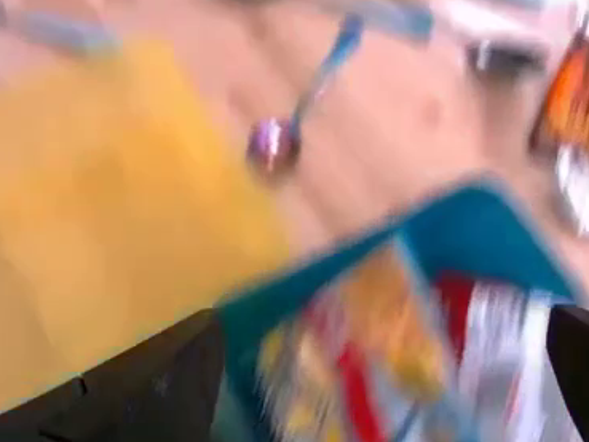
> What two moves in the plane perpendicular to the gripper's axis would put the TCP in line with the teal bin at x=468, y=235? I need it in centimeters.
6.0 centimeters right / 4.8 centimeters down
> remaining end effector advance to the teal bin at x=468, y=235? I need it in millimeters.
202 millimeters
